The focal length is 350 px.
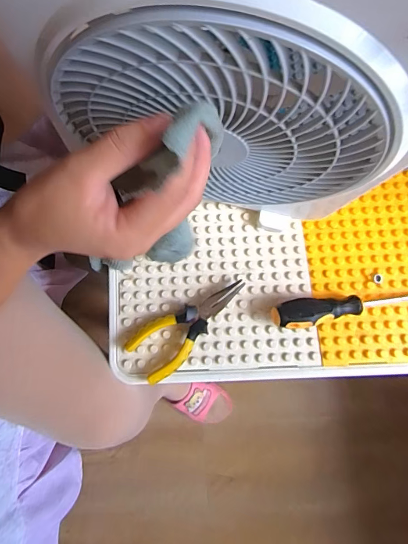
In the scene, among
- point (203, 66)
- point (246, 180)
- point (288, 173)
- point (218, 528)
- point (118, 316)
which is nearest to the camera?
point (203, 66)

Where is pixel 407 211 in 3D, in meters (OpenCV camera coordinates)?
(0.262, -0.090, 0.490)

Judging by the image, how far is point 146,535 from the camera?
829 millimetres

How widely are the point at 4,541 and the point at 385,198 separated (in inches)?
27.11

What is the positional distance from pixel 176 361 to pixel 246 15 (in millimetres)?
357

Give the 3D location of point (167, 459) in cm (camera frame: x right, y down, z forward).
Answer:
(-9.1, 38.9, 83.8)

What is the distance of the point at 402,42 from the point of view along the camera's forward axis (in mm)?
169

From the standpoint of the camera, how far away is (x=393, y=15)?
0.15 metres

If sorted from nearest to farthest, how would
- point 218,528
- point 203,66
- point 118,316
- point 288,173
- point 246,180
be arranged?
point 203,66
point 288,173
point 246,180
point 118,316
point 218,528

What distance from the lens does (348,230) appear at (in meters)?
0.48

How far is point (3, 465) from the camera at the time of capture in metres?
0.52

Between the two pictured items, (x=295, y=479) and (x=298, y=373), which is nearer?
(x=298, y=373)

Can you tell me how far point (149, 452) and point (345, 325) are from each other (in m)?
0.59

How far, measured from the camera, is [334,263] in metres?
0.47

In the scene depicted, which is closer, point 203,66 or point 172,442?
point 203,66

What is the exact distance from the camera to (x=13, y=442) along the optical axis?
0.54m

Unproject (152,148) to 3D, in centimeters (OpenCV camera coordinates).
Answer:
(-2.7, -6.4, 16.4)

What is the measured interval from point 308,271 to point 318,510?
1.975ft

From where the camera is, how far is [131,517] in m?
0.84

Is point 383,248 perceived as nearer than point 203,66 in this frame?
No

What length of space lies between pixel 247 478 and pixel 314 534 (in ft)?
0.49

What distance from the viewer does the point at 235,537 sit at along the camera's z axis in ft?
2.71

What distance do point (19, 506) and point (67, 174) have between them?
583mm
